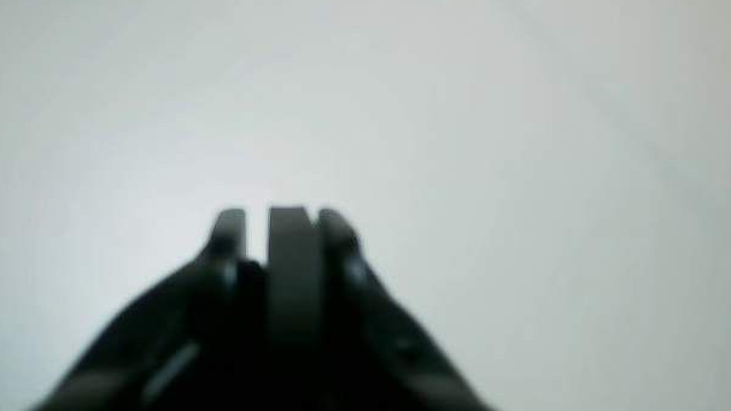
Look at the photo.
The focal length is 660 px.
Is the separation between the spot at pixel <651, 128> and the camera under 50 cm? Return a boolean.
True
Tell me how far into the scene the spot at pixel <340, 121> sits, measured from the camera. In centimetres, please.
27 cm.
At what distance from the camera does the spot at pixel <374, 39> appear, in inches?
12 in.
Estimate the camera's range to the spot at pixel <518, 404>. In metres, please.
0.24 m.
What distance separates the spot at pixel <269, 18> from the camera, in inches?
11 in.
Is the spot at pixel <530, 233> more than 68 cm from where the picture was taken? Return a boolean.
False
